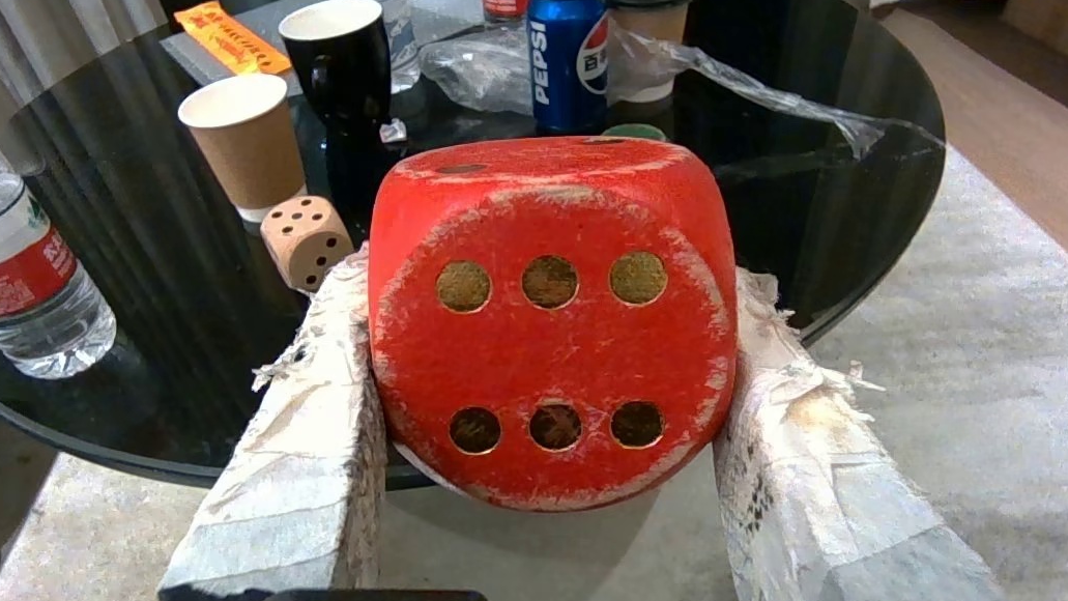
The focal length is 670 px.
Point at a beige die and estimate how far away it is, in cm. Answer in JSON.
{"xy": [307, 240], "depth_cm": 44.4}
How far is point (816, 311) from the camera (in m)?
0.41
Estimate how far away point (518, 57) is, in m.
0.61
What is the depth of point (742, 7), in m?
0.74
